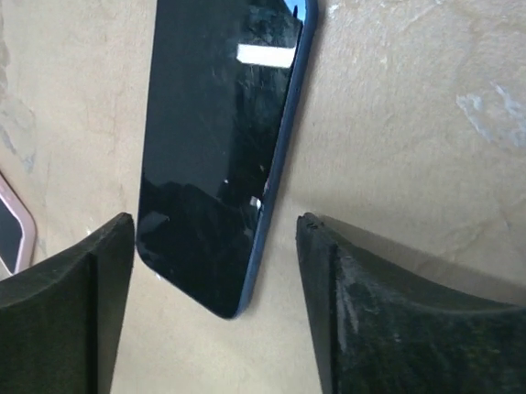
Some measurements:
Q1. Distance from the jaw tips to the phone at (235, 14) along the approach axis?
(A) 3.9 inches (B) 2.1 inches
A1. B

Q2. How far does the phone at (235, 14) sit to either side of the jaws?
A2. Right: 0.3 inches.

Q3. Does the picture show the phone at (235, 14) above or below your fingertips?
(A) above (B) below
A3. A

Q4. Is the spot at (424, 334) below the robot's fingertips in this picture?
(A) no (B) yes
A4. B

